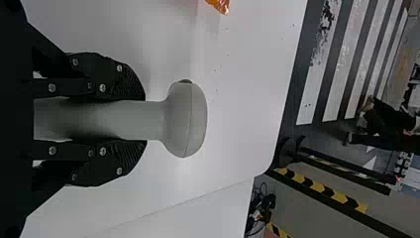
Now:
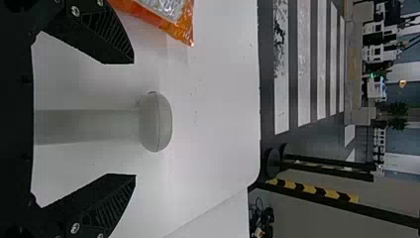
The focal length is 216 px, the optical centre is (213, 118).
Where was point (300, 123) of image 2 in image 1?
[325, 119]
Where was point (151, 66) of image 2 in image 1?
[175, 31]
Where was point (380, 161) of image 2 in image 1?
[401, 174]
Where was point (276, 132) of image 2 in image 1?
[298, 123]
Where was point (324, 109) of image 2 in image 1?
[355, 109]
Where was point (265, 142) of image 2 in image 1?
[284, 130]
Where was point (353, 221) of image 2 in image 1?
[354, 228]
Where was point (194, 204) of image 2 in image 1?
[196, 185]
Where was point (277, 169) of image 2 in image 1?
[290, 159]
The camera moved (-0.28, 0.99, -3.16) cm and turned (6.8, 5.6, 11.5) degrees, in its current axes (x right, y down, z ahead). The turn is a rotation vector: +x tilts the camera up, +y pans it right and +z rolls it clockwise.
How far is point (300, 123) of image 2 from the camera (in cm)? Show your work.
Match in image 1: (325, 119)
Lens distortion: small
Corrected for the turn = (325, 119) rotated by (-6.8, -5.6, -11.5) degrees = (300, 125)
Parallax in y = 125 - 123 = 2 px, too small to triangulate
Depth by eye ≈ 300.7 cm
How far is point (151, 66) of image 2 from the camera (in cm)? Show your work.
Match in image 1: (175, 31)
Lens distortion: small
Corrected for the turn = (175, 31) rotated by (-6.8, -5.6, -11.5) degrees = (141, 69)
Parallax in x = 141 - 151 = -10 px
Pixels from centre = 141 - 213 = -72 px
Depth = (focal length · move right - pixels from centre · move ahead) / parallax = (216 · (-0.28) - (-72) · (-3.16)) / (-10) = (-60.48 - 227.52) / (-10) = -288 / (-10) = 28.8 cm
